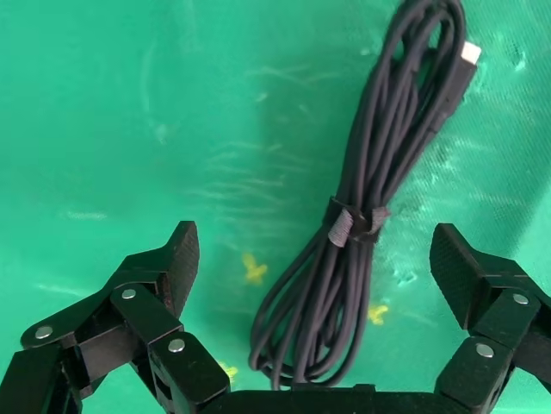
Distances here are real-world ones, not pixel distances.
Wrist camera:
point (526, 40) to point (105, 105) straight line: 18.6 centimeters
point (134, 266) → point (526, 240) length: 16.9 centimeters
straight-line distance point (331, 138) to point (417, 204): 5.0 centimeters
more distant of point (134, 266) / point (526, 240): point (526, 240)
range to point (511, 161): 16.2 centimeters
point (105, 105) depth estimate: 17.4 centimeters
sensor-to-point (417, 204) distance: 16.9 centimeters
